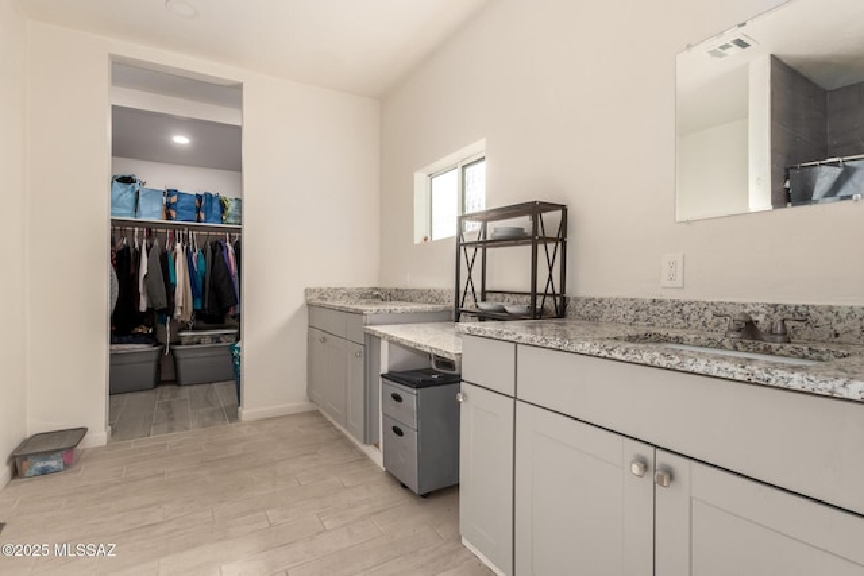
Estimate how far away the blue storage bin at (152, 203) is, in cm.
414.8
